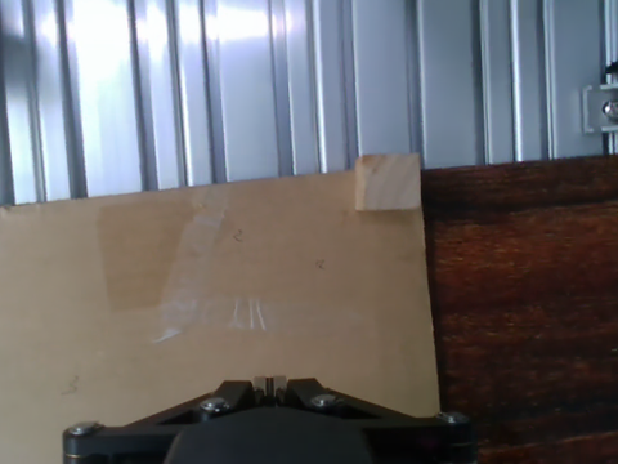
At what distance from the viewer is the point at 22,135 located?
317 mm

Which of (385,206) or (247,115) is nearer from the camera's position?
(385,206)

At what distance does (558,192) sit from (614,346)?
102 mm

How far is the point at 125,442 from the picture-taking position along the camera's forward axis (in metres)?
0.111

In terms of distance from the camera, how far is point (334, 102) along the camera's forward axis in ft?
1.117

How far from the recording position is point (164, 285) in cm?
32.3

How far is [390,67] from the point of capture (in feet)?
1.127

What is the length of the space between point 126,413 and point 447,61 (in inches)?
10.82

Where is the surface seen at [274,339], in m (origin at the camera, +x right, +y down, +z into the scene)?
(-0.020, 0.062, 0.334)

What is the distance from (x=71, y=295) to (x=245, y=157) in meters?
0.124

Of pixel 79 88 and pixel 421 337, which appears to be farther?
pixel 421 337

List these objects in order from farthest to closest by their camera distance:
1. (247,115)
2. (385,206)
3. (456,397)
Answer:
(456,397)
(247,115)
(385,206)

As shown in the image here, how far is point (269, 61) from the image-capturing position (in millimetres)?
334

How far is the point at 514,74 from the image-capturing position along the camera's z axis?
355mm

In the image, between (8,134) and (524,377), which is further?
(524,377)

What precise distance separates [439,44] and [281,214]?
13.8cm

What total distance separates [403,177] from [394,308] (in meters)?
0.082

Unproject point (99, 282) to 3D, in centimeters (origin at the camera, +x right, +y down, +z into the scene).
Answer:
(-11.6, 2.8, 31.9)

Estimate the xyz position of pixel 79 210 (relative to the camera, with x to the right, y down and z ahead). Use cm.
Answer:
(-12.7, -1.2, 31.6)

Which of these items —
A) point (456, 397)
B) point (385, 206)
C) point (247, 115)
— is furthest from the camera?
point (456, 397)

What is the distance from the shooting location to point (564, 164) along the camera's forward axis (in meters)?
0.360

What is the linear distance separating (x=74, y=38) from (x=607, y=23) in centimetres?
31.3

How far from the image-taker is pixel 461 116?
13.84 inches
